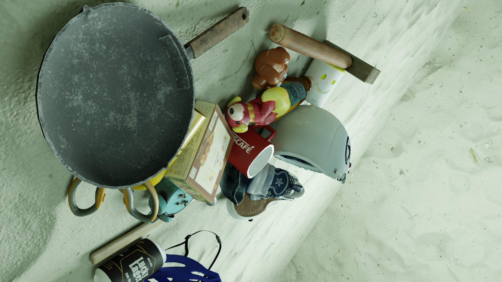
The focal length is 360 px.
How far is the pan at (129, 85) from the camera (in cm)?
45.5
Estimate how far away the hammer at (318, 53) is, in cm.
74.6
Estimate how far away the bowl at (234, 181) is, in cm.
82.9
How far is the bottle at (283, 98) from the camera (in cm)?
81.2
